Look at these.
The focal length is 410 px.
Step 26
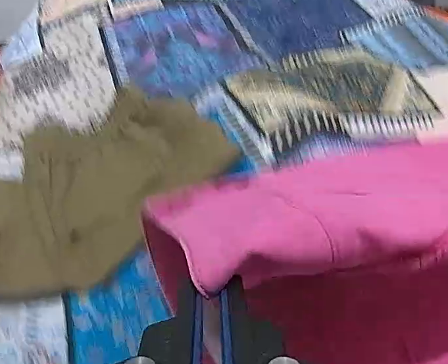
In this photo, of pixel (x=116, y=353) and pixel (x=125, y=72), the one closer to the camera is pixel (x=116, y=353).
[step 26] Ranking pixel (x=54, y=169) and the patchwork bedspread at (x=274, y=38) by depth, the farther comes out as the patchwork bedspread at (x=274, y=38).
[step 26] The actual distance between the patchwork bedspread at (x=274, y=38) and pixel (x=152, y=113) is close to 25.4 cm.
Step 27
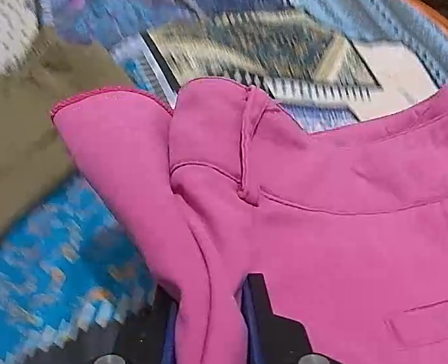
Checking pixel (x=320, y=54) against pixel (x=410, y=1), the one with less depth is pixel (x=320, y=54).
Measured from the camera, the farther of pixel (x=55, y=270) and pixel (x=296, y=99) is pixel (x=296, y=99).
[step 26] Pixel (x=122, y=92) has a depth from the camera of 46.9 cm.
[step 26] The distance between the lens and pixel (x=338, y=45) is 54.4 cm.
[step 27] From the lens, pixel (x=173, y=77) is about 33.6 cm away.
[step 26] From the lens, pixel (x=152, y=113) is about 43.4 cm away.
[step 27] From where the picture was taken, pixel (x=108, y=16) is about 50.0 cm away.
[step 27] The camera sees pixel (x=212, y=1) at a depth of 51.8 cm.
